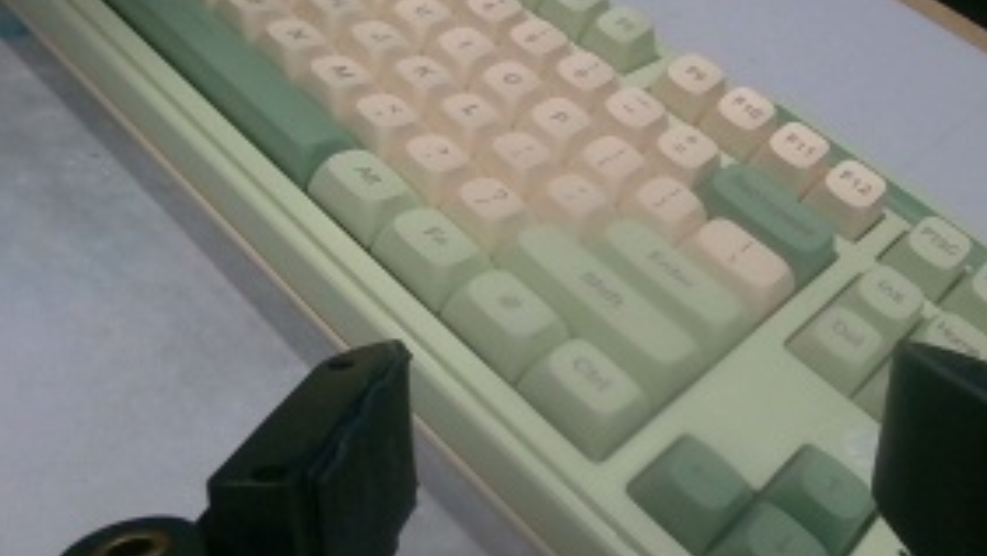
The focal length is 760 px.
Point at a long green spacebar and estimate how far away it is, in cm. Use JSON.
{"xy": [274, 117], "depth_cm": 17.7}
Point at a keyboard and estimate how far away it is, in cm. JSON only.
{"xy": [533, 201], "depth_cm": 18.4}
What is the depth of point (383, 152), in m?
0.183
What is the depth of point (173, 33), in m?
0.190
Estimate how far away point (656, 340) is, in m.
0.160
